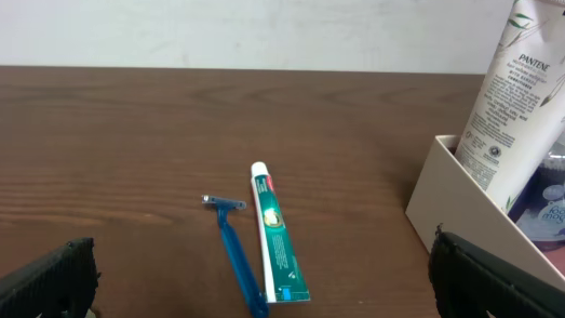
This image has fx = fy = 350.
direction to move the bottle at (557, 200) to reach the blue razor at (224, 204), left or right: left
Relative to the bottle at (557, 200), the teal Colgate toothpaste tube at (283, 280) is on the left in the image.
Vertical direction of the blue razor at (224, 204) from the teal Colgate toothpaste tube at (283, 280) in the frame: up
